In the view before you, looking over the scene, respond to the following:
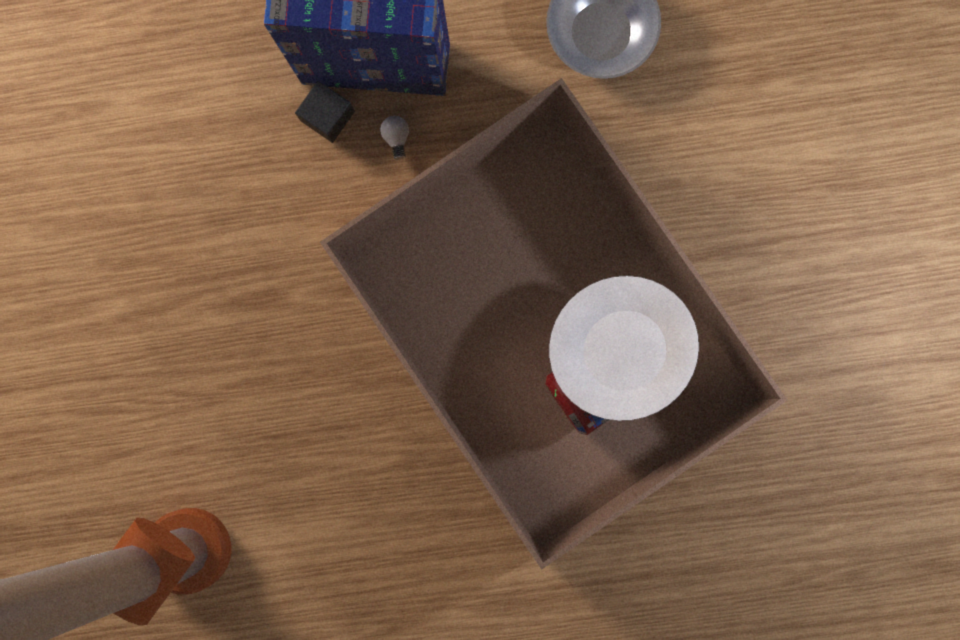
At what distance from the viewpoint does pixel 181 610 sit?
4.498ft

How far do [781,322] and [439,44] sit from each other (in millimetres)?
483

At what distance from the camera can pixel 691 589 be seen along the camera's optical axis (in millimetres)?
1361

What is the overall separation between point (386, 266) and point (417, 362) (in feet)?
0.37

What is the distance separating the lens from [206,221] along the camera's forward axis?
140.1 cm

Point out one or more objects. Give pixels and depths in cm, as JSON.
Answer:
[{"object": "plate", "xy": [623, 348], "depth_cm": 129.8}, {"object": "bowl", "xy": [603, 34], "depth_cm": 140.2}]

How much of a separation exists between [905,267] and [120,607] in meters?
0.89

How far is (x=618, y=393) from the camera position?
4.213 feet

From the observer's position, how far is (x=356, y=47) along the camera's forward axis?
1.24 metres

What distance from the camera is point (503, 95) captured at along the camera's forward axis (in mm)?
1404

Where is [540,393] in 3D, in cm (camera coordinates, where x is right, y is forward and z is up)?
(6.7, 137.6, -8.1)

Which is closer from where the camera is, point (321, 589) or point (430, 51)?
point (430, 51)

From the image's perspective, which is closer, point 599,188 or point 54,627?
point 54,627

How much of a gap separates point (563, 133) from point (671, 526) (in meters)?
0.45

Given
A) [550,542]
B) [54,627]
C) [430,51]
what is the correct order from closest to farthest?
[54,627] < [430,51] < [550,542]

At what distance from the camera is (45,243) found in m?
1.40

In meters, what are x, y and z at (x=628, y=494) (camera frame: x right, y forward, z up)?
(0.157, 1.318, -0.184)

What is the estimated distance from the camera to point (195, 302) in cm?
139.5
